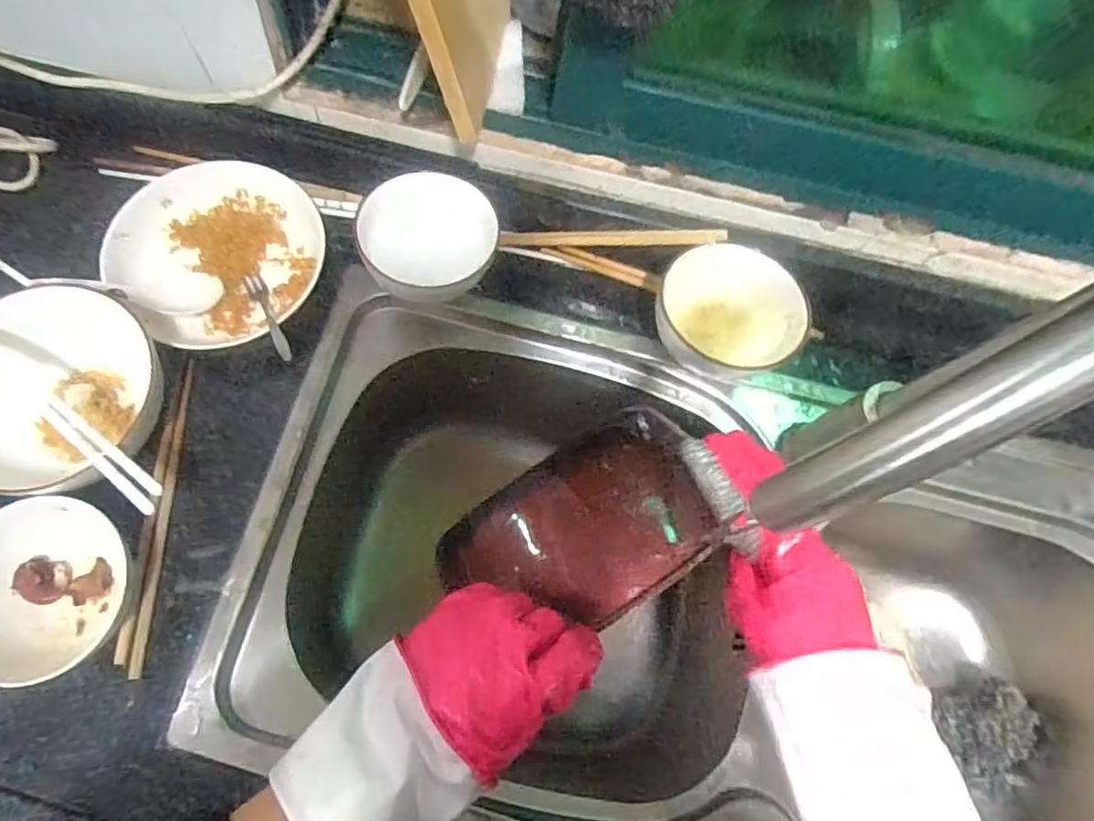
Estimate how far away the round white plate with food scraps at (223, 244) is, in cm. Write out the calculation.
Edge pixels: (98, 254), (326, 254)
True size ~ 19.0 cm
Size in the image = 326 - 98 = 228 px
Focal length ~ 630 px
Depth = focal length * true size / size in the image = 630 * 19.0 / 228 = 52.5 cm
